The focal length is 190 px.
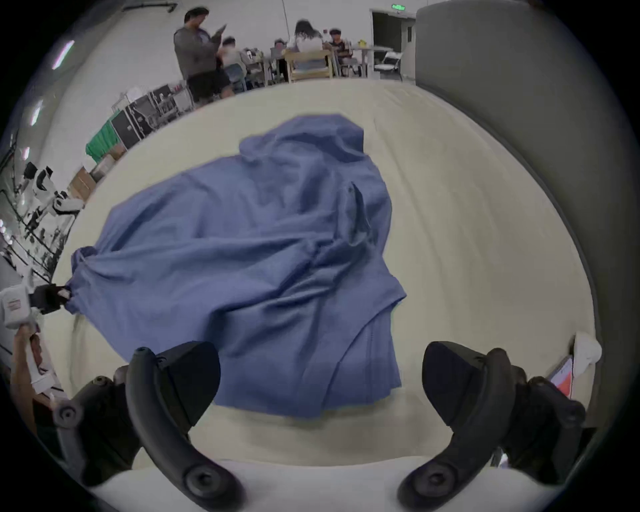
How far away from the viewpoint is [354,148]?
23.9 centimetres

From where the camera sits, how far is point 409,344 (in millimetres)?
131

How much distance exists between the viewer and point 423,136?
10.30 inches

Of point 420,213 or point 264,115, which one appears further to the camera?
point 264,115

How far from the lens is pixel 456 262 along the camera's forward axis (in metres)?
0.152

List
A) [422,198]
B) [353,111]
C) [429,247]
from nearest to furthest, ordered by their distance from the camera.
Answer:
[429,247]
[422,198]
[353,111]

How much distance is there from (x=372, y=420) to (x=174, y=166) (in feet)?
1.686

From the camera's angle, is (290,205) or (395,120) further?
(395,120)

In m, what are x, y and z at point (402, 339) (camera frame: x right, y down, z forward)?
(0.066, 0.066, 0.134)

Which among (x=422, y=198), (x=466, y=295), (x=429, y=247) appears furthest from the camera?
(x=422, y=198)

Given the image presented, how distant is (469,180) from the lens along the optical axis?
205 millimetres

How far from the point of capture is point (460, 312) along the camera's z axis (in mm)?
132

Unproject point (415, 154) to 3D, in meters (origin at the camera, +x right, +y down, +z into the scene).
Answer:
(0.143, -0.151, 0.233)

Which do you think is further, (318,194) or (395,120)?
(395,120)

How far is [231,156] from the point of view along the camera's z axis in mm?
262

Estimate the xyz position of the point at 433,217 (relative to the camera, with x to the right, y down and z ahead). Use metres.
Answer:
(0.122, -0.042, 0.178)

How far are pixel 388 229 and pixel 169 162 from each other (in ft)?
1.567

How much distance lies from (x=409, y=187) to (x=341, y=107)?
0.967ft

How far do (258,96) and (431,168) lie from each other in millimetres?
629

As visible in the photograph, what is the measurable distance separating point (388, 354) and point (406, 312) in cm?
3.8

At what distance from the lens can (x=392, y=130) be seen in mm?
272

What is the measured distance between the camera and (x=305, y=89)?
0.460 metres

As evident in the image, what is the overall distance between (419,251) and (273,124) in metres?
0.351
